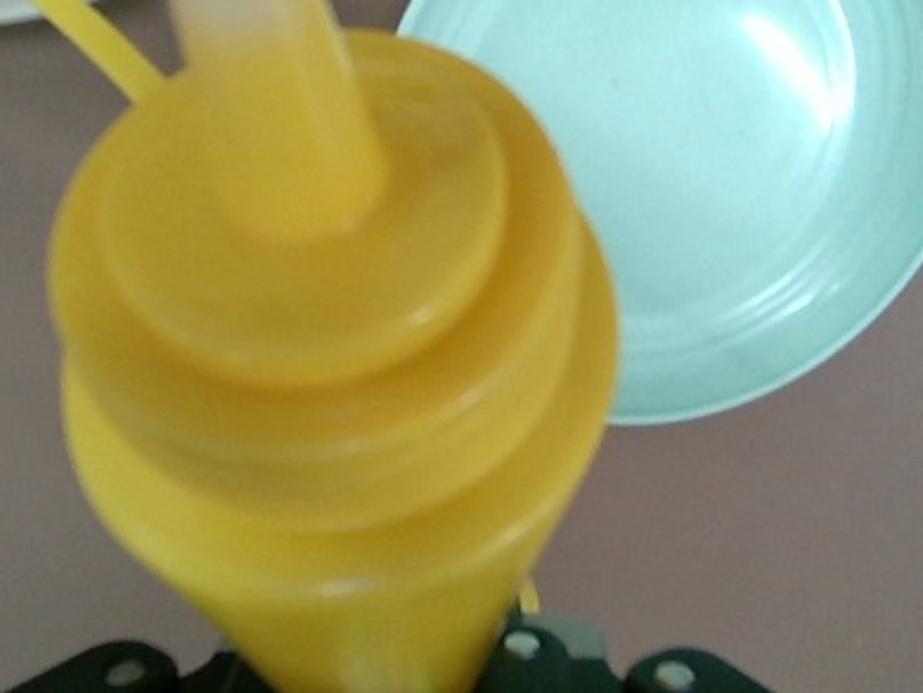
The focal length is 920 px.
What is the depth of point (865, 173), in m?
0.317
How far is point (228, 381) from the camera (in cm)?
5.9
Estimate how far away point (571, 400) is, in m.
0.071
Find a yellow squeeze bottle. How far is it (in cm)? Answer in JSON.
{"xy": [323, 381], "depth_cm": 5.9}
